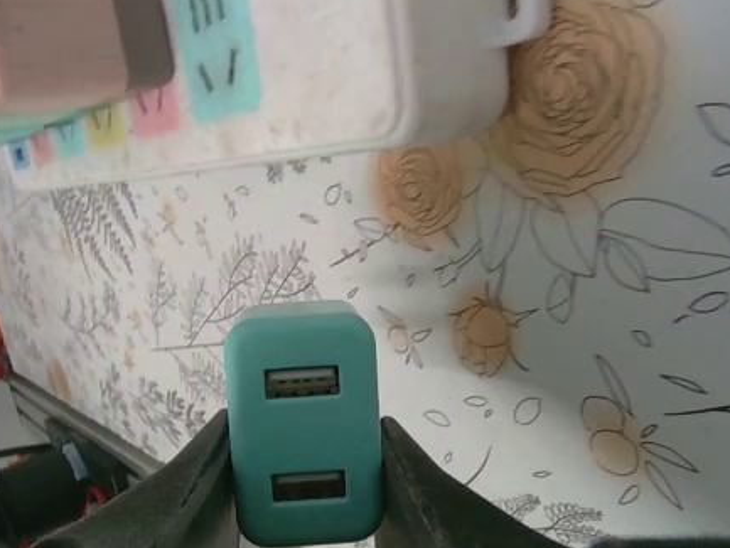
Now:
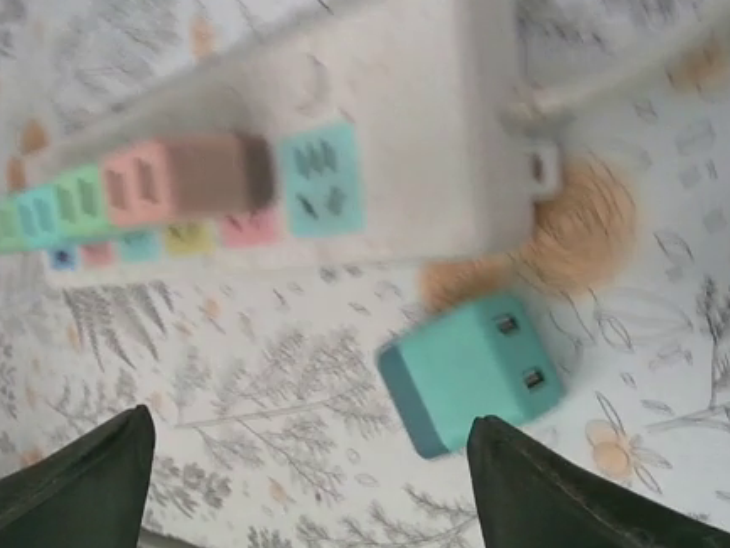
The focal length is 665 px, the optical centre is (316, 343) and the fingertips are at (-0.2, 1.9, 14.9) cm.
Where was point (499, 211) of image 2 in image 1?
[432, 68]
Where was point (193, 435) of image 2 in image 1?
[170, 361]
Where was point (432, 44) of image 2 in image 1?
out of view
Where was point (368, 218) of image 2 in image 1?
[265, 89]
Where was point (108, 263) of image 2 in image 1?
[51, 161]
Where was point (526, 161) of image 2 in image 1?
out of view
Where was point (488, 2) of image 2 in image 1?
out of view
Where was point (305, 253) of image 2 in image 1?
[211, 144]
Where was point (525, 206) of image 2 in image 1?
[488, 57]
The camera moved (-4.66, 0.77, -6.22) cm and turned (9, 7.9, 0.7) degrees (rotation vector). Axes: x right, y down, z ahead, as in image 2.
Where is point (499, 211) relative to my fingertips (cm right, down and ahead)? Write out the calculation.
Match in image 1: (432, 68)
Lens distortion: small
Without the rotation = (432, 68) rotated by (-9, -7.9, -0.7) degrees = (333, 186)
Disparity in x = 333 - 499 = -166 px
Pixels from centre = 333 - 316 = 17 px
Depth = (focal length · move right - pixels from centre · move ahead) / disparity = (665 · (-4.66) - 17 · (-6.22)) / (-166) = (-3098.9 - (-105.74)) / (-166) = -2993.16 / (-166) = 18.0 cm
Right of the camera = (x - centre x) · depth / focal length = (499 - 316) · 18.0 / 665 = 5.0 cm
Down from the camera = (y - centre y) · depth / focal length = (211 - 343) · 18.0 / 665 = -3.6 cm
From the fingertips = (right, down, depth) - fingertips = (5.0, -3.6, 18.0) - (-0.2, 1.9, 14.9) = (5.2, -5.5, 3.1) cm
Between the fingers? no
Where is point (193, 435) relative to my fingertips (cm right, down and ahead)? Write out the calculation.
Match in image 1: (170, 361)
Lens distortion: small
Without the rotation = (170, 361) rotated by (-9, -7.9, -0.7) degrees = (67, 473)
Disparity in x = 67 - 193 = -126 px
Pixels from centre = 67 - 316 = -249 px
Depth = (focal length · move right - pixels from centre · move ahead) / disparity = (665 · (-4.66) - (-249) · (-6.22)) / (-126) = (-3098.9 - 1548.78) / (-126) = -4647.68 / (-126) = 36.9 cm
Right of the camera = (x - centre x) · depth / focal length = (193 - 316) · 36.9 / 665 = -6.8 cm
Down from the camera = (y - centre y) · depth / focal length = (435 - 343) · 36.9 / 665 = 5.1 cm
From the fingertips = (right, down, depth) - fingertips = (-6.8, 5.1, 36.9) - (-0.2, 1.9, 14.9) = (-6.6, 3.2, 22.0) cm
Between the fingers? no
